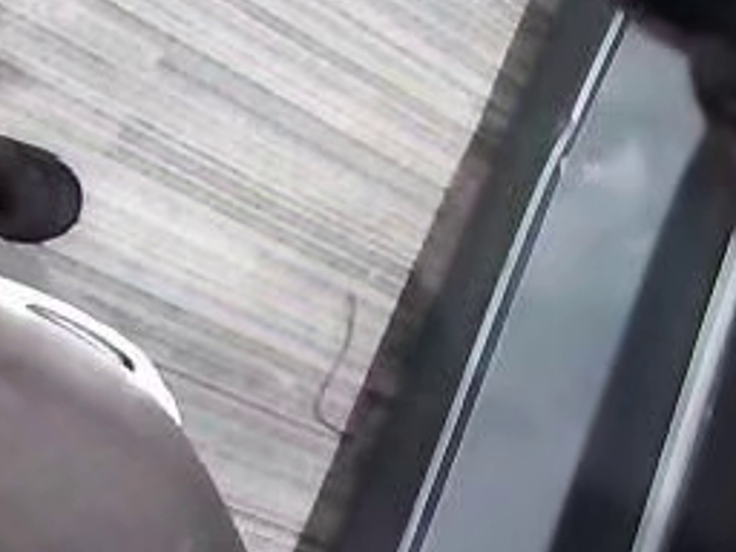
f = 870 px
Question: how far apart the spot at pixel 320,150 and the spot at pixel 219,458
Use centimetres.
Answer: Approximately 23.7 cm

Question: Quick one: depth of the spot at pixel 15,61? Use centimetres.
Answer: Approximately 55.0 cm

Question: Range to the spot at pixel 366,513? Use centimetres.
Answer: Approximately 64.4 cm

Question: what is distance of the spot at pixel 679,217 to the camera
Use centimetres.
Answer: Approximately 63.0 cm

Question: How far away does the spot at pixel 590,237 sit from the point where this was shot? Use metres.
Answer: Approximately 0.603 m

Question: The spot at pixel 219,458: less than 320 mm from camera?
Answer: No

